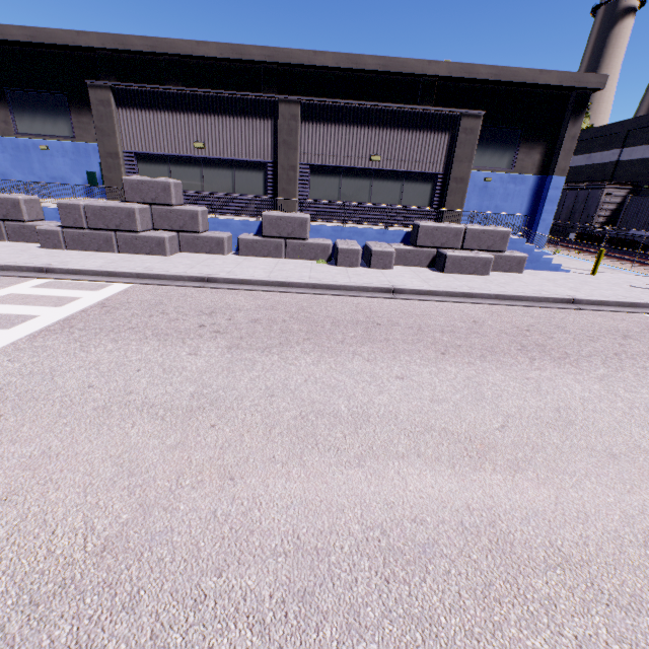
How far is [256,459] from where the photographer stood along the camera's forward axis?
376cm

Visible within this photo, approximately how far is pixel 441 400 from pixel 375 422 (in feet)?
4.30

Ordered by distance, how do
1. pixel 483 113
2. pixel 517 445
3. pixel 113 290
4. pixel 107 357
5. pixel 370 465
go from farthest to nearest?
pixel 483 113
pixel 113 290
pixel 107 357
pixel 517 445
pixel 370 465

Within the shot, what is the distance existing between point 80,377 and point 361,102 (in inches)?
578

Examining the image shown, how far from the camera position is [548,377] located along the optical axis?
19.9ft

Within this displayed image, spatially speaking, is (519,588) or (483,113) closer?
(519,588)

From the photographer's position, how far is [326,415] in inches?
181

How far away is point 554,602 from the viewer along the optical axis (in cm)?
258

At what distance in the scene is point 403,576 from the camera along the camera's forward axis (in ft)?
8.82

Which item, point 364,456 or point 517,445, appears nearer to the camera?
point 364,456

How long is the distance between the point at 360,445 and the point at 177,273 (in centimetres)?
872

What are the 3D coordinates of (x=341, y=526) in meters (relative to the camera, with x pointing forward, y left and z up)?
(3.06, -0.16, -1.91)

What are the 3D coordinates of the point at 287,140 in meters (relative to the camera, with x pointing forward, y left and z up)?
(14.49, 1.65, 8.22)

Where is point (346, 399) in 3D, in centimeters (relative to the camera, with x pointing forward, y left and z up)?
(500, -34, -115)

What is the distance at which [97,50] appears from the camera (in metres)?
19.6

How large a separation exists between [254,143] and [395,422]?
1458cm

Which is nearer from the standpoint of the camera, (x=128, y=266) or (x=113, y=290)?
(x=113, y=290)

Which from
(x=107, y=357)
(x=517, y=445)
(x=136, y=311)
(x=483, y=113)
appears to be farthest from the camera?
(x=483, y=113)

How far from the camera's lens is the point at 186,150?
14.8 m

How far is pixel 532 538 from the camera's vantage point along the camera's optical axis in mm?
3070

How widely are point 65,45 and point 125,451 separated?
2702cm

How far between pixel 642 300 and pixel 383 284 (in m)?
8.78

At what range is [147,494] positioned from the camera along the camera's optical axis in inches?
128
